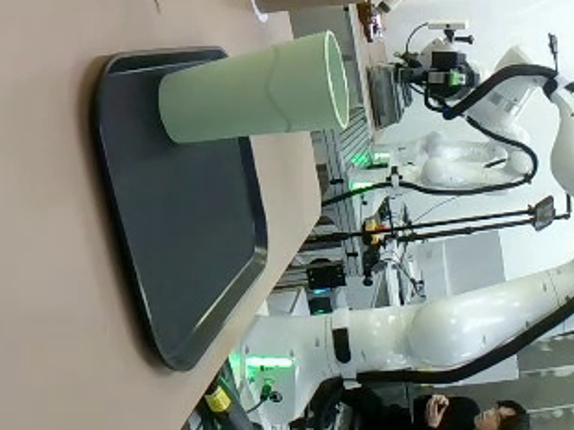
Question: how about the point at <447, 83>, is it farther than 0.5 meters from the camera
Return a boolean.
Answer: True

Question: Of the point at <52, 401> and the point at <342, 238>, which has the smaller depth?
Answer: The point at <52, 401>

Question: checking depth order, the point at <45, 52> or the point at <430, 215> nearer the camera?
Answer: The point at <45, 52>

